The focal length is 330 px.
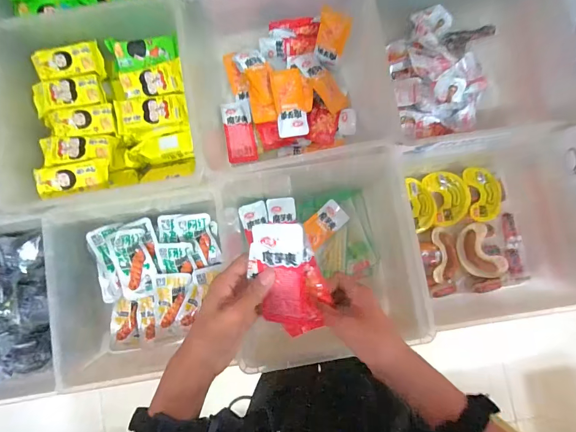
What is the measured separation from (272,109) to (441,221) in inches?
15.36

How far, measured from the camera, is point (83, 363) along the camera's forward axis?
572 mm

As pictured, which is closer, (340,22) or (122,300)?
(340,22)

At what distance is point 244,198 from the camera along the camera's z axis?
0.61 meters

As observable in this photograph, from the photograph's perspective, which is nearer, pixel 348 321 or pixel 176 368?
pixel 176 368

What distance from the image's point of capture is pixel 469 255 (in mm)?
645

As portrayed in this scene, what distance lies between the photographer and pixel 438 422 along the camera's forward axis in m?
0.33

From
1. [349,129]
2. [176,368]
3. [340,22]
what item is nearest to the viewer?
[176,368]

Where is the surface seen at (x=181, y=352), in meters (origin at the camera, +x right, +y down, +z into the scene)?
(-0.108, 0.138, 0.338)

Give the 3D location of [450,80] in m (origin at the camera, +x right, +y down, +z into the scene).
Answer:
(0.256, -0.212, 0.525)

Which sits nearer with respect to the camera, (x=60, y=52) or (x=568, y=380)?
(x=60, y=52)

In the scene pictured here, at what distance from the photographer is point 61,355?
531mm

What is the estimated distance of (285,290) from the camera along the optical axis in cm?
36.7

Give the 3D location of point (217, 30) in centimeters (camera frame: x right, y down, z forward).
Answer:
(-12.8, -34.0, 61.2)

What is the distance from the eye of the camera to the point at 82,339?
0.60 m

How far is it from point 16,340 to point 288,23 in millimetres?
711

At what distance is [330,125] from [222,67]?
0.23m

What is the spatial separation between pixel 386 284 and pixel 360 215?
0.14 meters

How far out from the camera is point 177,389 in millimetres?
326

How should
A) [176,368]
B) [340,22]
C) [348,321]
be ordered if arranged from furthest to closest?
[340,22]
[348,321]
[176,368]

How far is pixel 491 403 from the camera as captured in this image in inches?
12.39

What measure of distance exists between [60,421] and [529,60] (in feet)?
8.36

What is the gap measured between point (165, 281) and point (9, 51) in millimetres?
437
